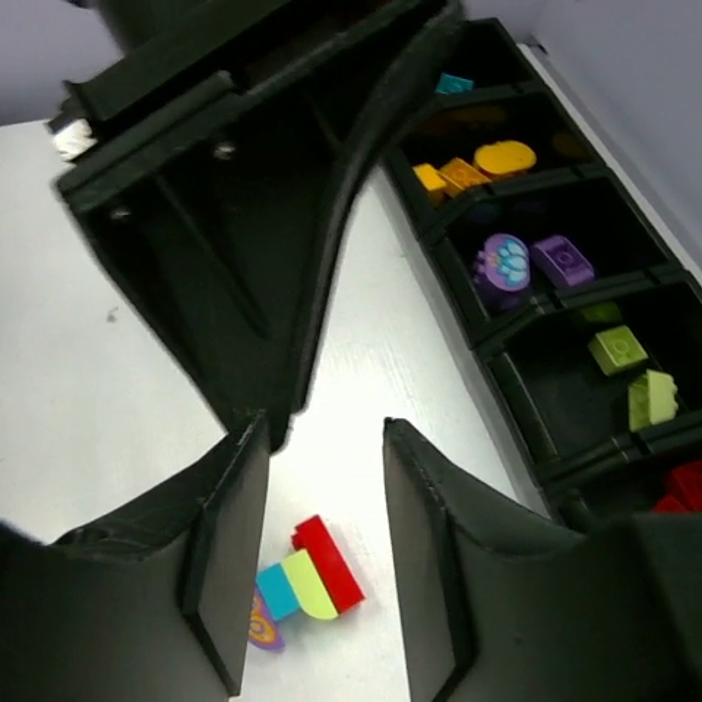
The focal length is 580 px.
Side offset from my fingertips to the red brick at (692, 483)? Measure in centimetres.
27.5 centimetres right
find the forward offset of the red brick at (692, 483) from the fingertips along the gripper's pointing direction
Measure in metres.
0.124 metres
